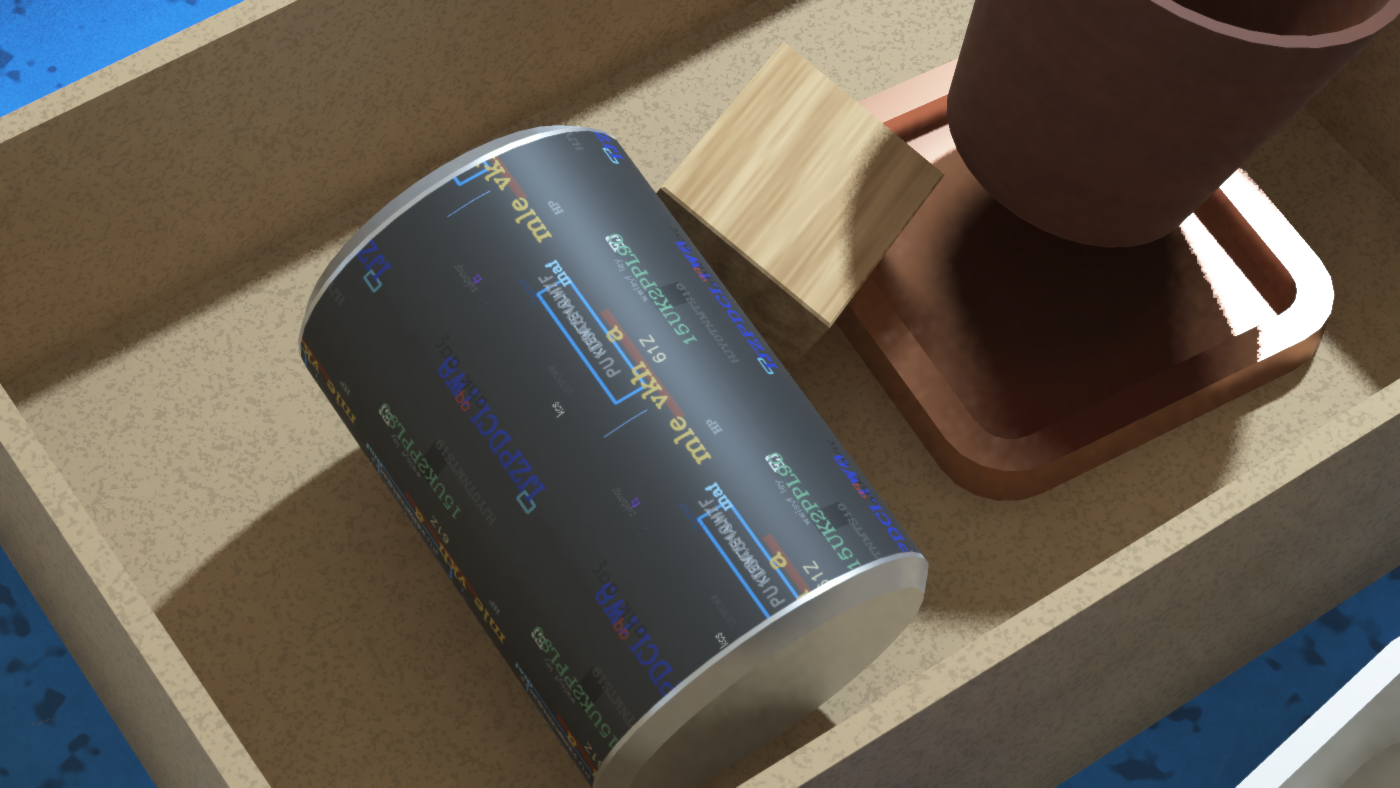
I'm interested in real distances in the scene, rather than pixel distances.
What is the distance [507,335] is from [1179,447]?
16.2cm

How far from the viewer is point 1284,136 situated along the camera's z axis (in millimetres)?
667

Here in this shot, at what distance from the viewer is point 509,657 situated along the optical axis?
543 mm

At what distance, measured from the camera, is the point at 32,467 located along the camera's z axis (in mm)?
526

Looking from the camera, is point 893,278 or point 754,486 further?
point 893,278

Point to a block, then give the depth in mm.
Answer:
[796, 200], 599 mm

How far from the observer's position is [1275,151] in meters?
0.66

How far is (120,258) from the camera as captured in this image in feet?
2.01

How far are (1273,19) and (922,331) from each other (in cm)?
9.7

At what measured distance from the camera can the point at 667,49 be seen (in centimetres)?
67.7

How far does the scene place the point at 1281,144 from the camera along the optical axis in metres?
0.67

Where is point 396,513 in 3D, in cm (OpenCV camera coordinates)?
(-6.2, 2.4, 60.7)

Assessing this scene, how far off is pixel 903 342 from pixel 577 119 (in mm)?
97

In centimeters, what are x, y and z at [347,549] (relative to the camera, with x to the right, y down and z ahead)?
(-7.1, 3.1, 60.2)

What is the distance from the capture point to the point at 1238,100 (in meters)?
0.57

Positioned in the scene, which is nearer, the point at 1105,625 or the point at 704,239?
the point at 1105,625

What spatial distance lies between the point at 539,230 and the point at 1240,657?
167 millimetres
